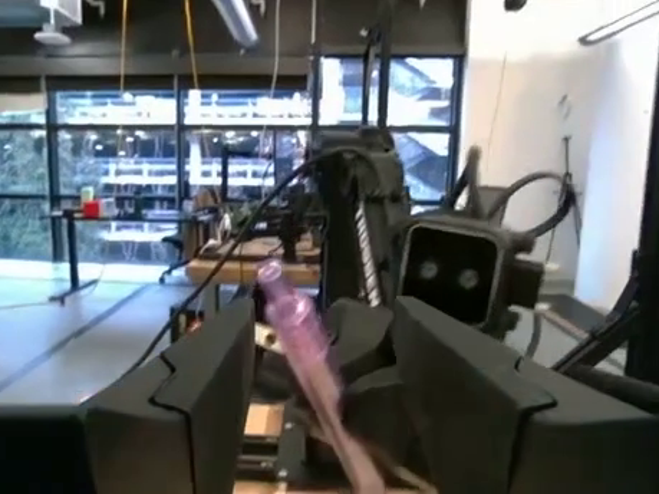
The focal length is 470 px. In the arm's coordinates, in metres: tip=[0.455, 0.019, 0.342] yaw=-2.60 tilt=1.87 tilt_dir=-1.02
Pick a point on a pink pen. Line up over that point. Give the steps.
Pink pen: at (292, 316)
Going straight down, the gripper lands at: (326, 363)
Error right in the picture ≈ -0.009 m
Error up in the picture ≈ -0.013 m, after correcting for the viewing angle (in raw pixels, the point is above the landing spot)
Picture right, in the arm's axes = (cos(yaw), sin(yaw)) = (cos(-2.60), sin(-2.60)) = (-0.857, -0.516)
Picture up, in the arm's axes = (-sin(yaw), cos(yaw)) = (0.516, -0.857)
Move = error right × picture right + error up × picture up = -0.009 × (-0.857, -0.516) + (-0.013) × (0.516, -0.857) = (0.001, 0.016) m
Goal = tip + move = (0.455, 0.019) + (0.001, 0.016) = (0.456, 0.035) m
Length of the move = √(0.001² + 0.016²) = 0.016 m
Lined up before moving (within 0.02 m)? 0.016 < 0.02, so yes
